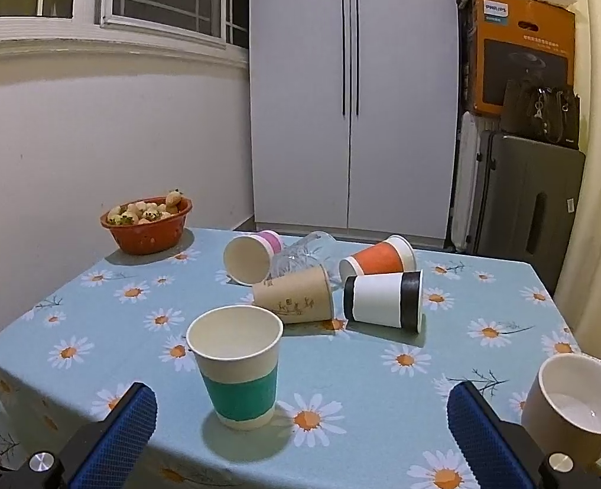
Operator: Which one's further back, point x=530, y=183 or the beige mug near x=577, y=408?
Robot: Point x=530, y=183.
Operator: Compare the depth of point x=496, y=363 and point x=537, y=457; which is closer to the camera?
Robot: Point x=537, y=457.
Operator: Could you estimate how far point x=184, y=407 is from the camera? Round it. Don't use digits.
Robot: Thirty centimetres.
